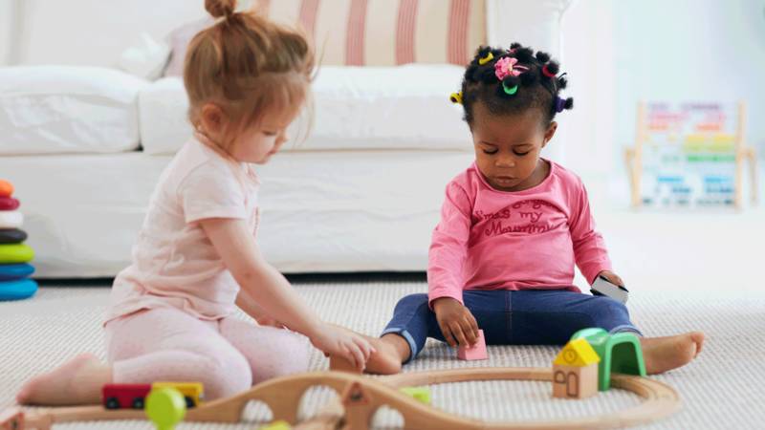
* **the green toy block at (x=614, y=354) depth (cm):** 219
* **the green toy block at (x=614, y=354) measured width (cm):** 9
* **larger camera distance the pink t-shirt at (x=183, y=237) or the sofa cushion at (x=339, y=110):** sofa cushion
